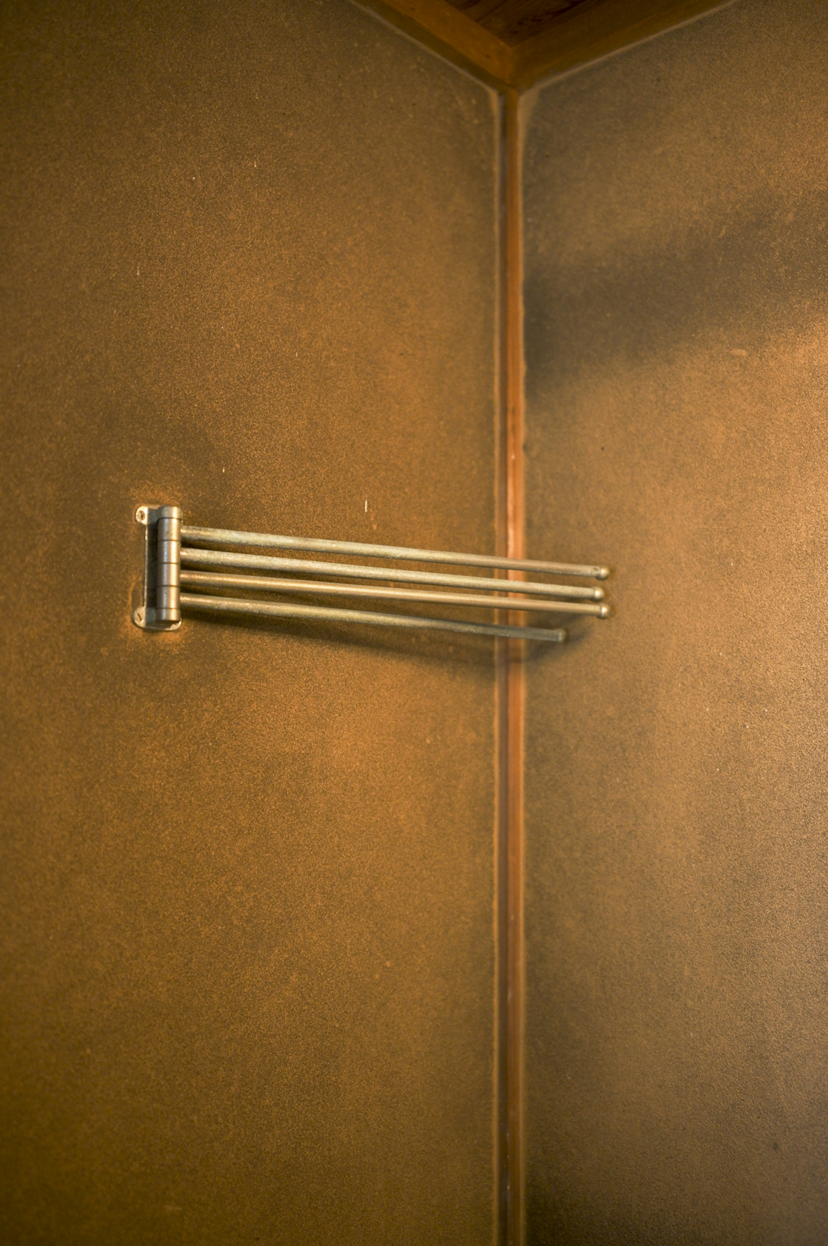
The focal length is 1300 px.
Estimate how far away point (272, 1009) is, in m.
1.078
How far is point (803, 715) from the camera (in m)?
1.150
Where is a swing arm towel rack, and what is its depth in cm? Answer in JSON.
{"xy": [289, 576], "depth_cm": 113.1}
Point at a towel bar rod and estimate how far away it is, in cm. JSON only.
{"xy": [386, 593], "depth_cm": 109.7}
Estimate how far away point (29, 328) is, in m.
0.953
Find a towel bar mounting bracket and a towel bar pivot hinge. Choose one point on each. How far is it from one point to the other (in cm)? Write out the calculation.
Towel bar mounting bracket: pixel (151, 575), depth ≈ 100.7 cm
Towel bar pivot hinge: pixel (160, 568), depth ≈ 99.7 cm
Offset across the image ≈ 1.0 cm
Depth offset = 100.7 - 99.7 = 1.0 cm
Total distance = √(offset across the image² + depth offset²) = √(1.0² + 1.0²) = 1.4 cm
